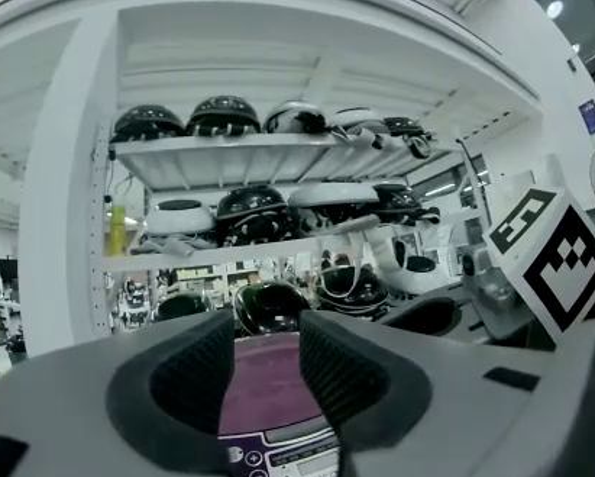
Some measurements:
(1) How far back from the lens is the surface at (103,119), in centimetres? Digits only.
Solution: 57.1
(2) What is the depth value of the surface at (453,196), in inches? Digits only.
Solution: 182.2
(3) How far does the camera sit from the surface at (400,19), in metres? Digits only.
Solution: 1.076
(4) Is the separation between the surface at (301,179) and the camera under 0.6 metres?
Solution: No
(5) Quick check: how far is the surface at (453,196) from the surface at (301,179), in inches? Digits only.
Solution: 193.8
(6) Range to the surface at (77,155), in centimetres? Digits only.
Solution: 46.9
